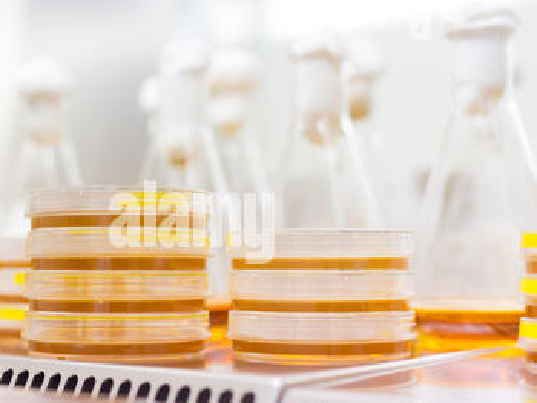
The actual length of the petri dish lid at column 322, row 244 is close to 9.0 centimeters.
The overall length of the petri dish at column 321, row 337 works out to 9.2 centimeters.
Between the erlenmeyer flask at column 324, row 147 and the petri dish at column 321, row 337, the lens is nearest to the petri dish.
The true width of the stack of petri dishes at column 117, row 275 is 8.8 centimeters.
Seen from the camera, the petri dish lid at column 322, row 244 lies at a depth of 61.5 centimeters.
